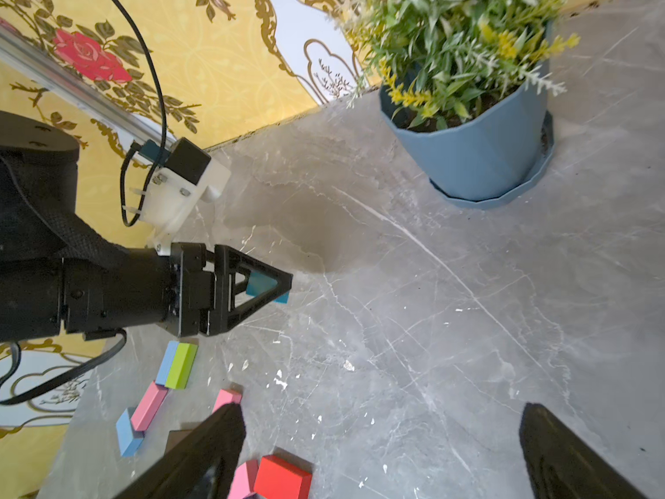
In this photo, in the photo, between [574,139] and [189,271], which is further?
[574,139]

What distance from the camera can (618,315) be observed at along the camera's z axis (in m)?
0.196

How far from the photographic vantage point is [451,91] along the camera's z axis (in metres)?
0.185

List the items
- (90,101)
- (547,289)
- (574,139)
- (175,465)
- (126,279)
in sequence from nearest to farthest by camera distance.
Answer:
(175,465) → (126,279) → (547,289) → (574,139) → (90,101)

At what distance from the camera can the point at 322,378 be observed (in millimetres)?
334

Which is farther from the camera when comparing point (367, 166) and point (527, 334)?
point (367, 166)

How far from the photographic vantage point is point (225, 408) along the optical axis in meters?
0.095

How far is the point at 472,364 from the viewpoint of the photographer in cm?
24.6

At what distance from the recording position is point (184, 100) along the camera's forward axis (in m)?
0.651

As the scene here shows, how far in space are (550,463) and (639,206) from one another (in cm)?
25.9

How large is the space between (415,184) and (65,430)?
82.8 centimetres

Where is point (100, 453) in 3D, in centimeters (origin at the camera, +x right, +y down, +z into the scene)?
(-37.0, 30.8, 53.6)

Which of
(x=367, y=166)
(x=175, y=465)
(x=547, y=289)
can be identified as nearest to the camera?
(x=175, y=465)

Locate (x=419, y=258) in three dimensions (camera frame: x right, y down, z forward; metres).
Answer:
(0.098, 0.009, 0.318)

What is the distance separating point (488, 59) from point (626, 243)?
18.3 centimetres

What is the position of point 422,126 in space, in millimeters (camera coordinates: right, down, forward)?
(73, -91, 227)

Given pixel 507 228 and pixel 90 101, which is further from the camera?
pixel 90 101

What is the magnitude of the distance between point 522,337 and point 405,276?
127 mm

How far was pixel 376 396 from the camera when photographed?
0.288 metres

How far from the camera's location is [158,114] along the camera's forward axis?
711 millimetres

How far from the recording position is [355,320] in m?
0.337

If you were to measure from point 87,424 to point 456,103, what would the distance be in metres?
0.760

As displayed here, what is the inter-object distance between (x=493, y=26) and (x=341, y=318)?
0.939ft
